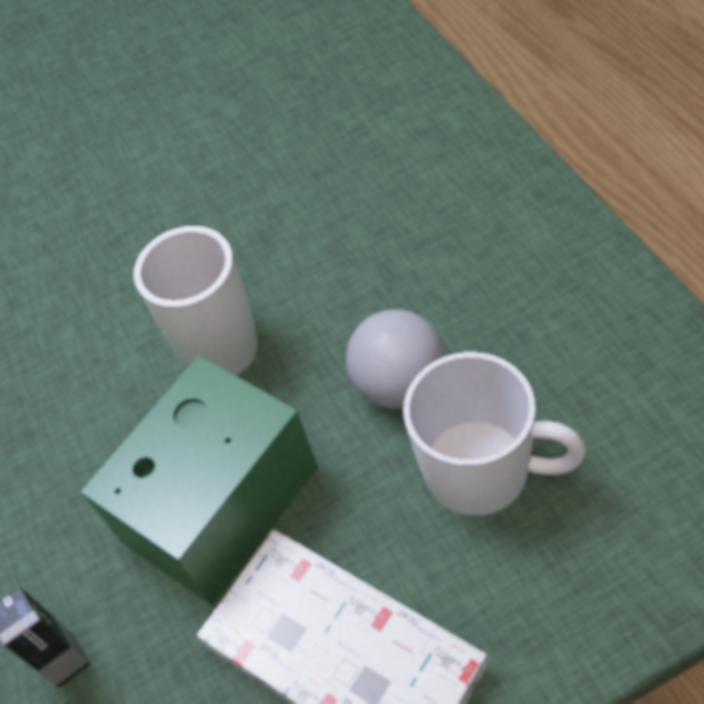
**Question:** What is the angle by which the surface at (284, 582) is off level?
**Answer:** 0 degrees

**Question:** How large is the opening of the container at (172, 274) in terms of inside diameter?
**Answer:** 6 cm

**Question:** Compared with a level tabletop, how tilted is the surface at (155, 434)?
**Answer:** 0 degrees

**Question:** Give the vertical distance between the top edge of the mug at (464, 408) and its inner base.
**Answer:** 7 cm

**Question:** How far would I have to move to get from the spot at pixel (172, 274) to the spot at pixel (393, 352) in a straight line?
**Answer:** 18 cm

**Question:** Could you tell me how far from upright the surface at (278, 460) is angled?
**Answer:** 0 degrees

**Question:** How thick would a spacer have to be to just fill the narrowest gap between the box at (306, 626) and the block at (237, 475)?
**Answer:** 1 cm

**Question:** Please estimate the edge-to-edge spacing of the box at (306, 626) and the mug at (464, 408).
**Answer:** 7 cm

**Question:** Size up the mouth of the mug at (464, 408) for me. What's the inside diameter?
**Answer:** 7 cm

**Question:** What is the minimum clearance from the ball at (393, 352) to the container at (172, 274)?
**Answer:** 8 cm

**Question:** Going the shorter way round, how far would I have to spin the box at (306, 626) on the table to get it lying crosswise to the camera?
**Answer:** 34 degrees

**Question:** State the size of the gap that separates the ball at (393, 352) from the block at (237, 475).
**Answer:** 5 cm

